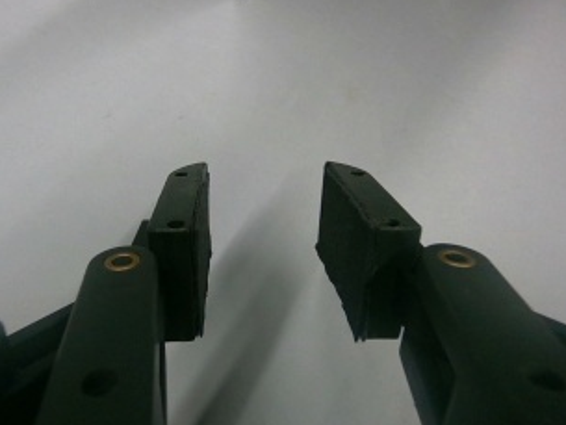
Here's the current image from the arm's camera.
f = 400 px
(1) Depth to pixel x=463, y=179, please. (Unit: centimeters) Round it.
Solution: 15 cm
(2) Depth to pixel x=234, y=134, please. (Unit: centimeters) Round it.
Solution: 14 cm
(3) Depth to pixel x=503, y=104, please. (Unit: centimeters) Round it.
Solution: 17 cm
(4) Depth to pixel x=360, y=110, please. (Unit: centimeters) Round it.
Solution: 16 cm
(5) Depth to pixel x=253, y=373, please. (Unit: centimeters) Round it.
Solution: 11 cm
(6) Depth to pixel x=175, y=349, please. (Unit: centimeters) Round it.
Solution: 11 cm
